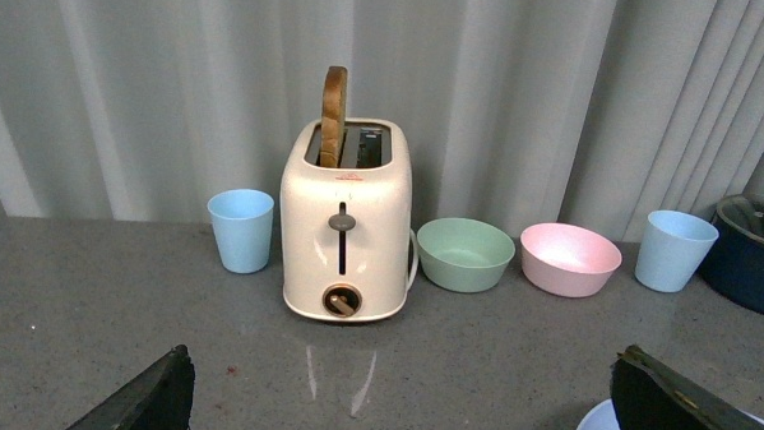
The gripper's remaining advance to be level with the toaster is 34 cm.
To reach the toaster, the hand has to go left.
